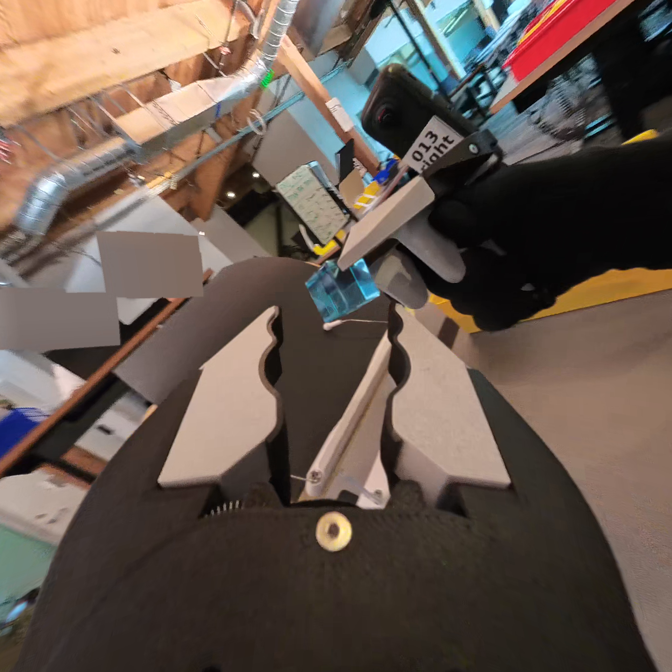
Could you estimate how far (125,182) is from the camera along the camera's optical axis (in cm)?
337.1

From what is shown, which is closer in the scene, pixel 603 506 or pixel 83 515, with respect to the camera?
pixel 83 515

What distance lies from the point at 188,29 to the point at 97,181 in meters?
1.89

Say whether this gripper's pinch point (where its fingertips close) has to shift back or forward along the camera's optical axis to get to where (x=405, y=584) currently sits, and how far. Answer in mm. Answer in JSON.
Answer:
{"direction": "back", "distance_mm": 108}

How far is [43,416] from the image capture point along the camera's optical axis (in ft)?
4.03

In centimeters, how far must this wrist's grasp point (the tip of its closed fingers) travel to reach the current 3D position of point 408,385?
7.6

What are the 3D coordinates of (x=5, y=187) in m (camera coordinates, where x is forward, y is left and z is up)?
(2.872, 3.364, 1.513)

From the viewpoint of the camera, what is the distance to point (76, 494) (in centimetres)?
296.6

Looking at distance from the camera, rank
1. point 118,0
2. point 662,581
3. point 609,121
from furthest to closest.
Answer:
1. point 118,0
2. point 609,121
3. point 662,581

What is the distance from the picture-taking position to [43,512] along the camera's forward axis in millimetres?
2739

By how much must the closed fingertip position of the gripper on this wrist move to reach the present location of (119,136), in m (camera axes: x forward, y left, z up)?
(2.559, 2.084, 1.901)

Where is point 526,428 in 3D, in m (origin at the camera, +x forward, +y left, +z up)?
(0.072, -0.049, -0.024)

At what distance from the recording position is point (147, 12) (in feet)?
9.08

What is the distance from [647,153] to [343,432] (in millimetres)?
296

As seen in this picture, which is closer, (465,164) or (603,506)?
(465,164)

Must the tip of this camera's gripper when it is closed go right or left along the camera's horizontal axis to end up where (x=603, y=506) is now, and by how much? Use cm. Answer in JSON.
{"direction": "right", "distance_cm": 23.1}

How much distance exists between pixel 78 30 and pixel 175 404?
4.15 metres

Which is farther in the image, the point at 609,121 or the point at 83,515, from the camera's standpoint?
the point at 609,121

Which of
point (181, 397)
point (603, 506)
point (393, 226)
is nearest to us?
point (181, 397)

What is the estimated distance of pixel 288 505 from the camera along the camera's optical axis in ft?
0.88

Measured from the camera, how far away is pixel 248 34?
372.0 centimetres

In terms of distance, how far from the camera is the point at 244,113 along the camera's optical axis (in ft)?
15.26

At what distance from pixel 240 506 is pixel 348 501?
44.9 cm

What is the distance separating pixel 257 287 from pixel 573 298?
0.45m

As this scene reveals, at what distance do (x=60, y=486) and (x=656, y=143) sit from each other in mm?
4353

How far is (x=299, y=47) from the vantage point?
3.87 meters

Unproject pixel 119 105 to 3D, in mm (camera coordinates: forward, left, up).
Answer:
(2998, 2302, 2447)
